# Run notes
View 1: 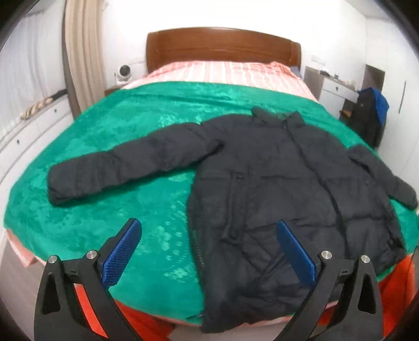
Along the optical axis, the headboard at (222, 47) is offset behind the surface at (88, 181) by 1121 mm.
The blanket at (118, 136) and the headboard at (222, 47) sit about 1662 mm from each other.
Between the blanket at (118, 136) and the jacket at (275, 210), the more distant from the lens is the blanket.
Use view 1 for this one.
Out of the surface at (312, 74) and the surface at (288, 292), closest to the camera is the surface at (288, 292).
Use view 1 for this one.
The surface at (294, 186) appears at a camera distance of 242 mm.
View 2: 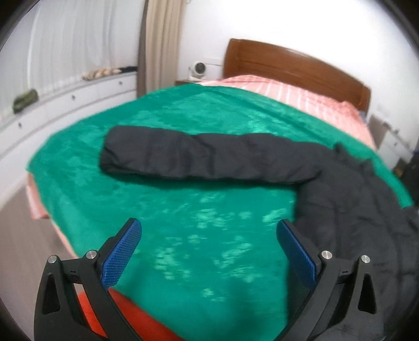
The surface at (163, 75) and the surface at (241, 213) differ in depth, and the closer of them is the surface at (241, 213).
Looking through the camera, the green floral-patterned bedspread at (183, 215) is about 218 mm away.
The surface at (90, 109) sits 1280 mm from the camera.
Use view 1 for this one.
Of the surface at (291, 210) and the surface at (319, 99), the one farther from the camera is the surface at (319, 99).
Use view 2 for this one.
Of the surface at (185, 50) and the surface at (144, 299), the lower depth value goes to the surface at (144, 299).
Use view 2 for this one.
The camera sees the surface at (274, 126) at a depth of 538 mm.
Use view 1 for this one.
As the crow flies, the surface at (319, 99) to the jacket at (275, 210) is 1869 mm.
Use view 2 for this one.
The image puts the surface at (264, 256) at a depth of 177 mm.
